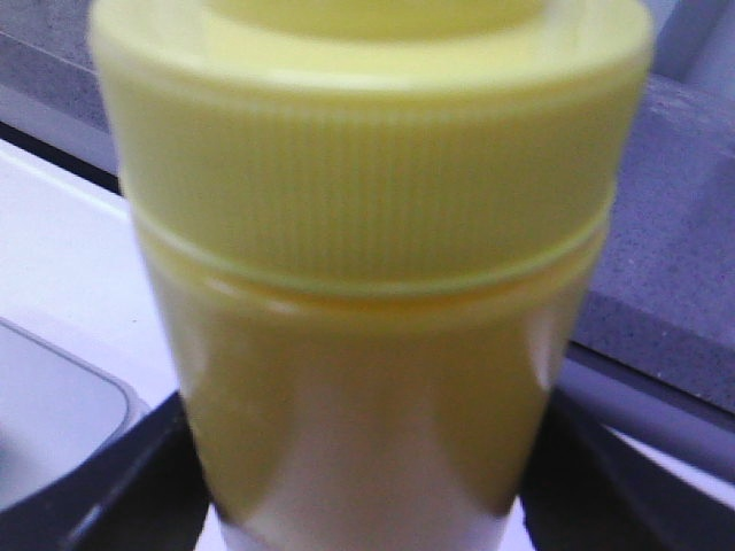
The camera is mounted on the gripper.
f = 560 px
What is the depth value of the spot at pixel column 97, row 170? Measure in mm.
452 mm.
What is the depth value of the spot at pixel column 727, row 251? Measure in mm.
390 mm.
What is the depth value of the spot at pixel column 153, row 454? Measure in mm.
77 mm.
